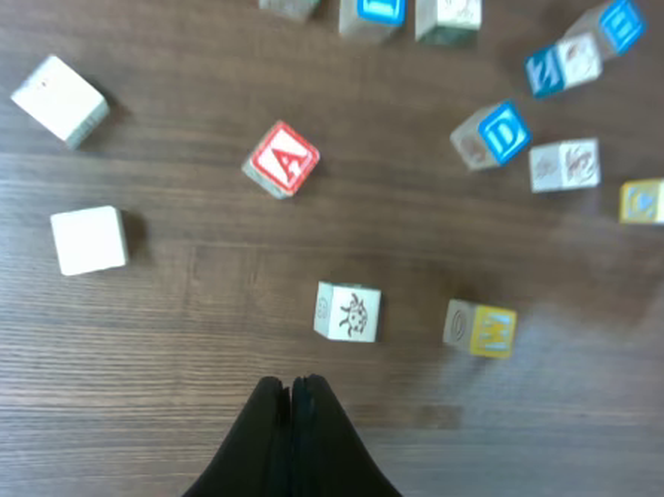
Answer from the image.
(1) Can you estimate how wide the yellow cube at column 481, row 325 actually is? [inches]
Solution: 1.7 inches
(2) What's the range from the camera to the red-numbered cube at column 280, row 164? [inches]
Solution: 10.4 inches
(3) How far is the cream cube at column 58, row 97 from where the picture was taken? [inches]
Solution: 9.4 inches
